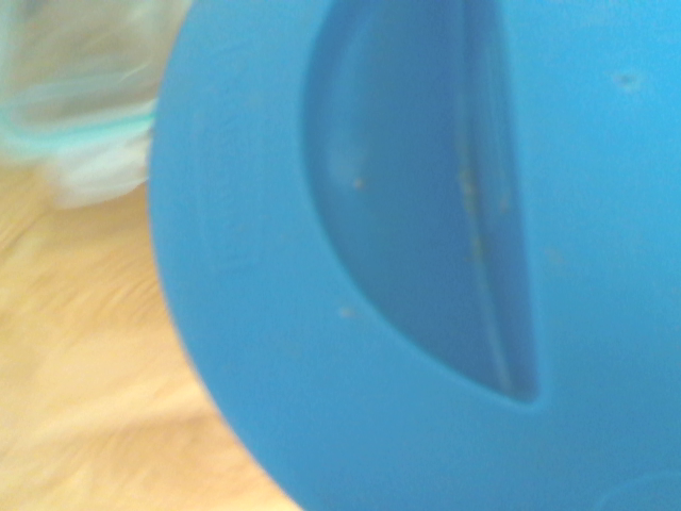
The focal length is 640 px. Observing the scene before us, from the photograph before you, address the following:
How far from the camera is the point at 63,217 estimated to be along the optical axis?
0.398m

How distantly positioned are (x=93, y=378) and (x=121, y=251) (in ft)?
0.246

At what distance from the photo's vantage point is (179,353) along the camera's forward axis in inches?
14.51

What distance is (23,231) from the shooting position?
1.304ft

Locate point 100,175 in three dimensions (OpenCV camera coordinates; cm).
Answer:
(-14.3, -4.4, 38.5)

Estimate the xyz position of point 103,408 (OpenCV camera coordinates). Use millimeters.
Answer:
(-133, 89, 363)

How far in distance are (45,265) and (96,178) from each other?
6.1 cm

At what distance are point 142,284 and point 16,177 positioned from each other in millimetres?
111

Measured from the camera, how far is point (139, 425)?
0.359 meters

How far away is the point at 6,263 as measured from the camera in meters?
0.393

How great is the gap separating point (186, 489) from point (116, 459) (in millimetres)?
43

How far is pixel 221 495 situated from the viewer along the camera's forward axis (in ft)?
1.131

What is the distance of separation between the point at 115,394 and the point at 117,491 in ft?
0.168

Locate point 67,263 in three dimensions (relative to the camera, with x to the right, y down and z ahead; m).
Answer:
(-0.164, 0.008, 0.390)

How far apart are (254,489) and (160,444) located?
0.058 metres

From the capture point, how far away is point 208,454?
1.153ft

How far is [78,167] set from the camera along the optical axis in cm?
38.0

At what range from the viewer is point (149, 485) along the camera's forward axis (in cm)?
34.9
